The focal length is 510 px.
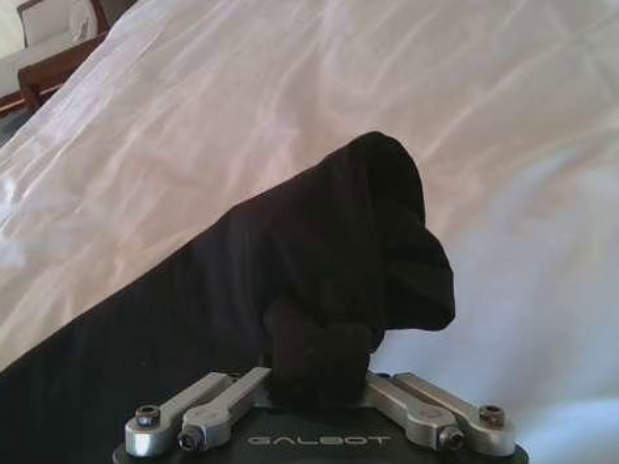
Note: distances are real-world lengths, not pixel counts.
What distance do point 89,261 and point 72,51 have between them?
1.412 meters

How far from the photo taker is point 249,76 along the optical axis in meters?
0.689

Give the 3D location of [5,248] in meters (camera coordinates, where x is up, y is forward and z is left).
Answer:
(-0.018, 0.556, 0.343)

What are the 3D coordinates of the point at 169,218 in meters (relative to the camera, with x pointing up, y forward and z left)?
(0.014, 0.507, 0.140)

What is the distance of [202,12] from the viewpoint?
3.471 feet

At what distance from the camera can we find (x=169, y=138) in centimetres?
63.2

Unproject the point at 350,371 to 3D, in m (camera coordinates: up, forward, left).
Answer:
(-0.045, 0.164, -0.013)

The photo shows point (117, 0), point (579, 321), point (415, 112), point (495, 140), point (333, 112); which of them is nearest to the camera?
point (579, 321)

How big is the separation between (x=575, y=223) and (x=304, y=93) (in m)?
0.357

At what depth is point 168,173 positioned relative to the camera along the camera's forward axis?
0.570 meters

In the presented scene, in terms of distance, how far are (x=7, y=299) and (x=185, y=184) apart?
0.688ft

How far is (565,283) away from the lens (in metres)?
0.287

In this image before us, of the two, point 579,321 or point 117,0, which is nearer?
point 579,321

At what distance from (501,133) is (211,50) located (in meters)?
0.576

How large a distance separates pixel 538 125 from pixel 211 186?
0.992 feet

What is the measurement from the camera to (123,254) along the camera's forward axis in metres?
0.479

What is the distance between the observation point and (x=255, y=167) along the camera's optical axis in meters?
0.523

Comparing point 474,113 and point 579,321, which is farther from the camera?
point 474,113

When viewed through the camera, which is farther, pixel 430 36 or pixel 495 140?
pixel 430 36

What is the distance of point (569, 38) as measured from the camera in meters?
0.475

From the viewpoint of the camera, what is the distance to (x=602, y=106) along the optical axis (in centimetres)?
38.9

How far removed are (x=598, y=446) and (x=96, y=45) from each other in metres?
1.739

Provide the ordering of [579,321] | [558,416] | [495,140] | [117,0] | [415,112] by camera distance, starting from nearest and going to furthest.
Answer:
[558,416], [579,321], [495,140], [415,112], [117,0]
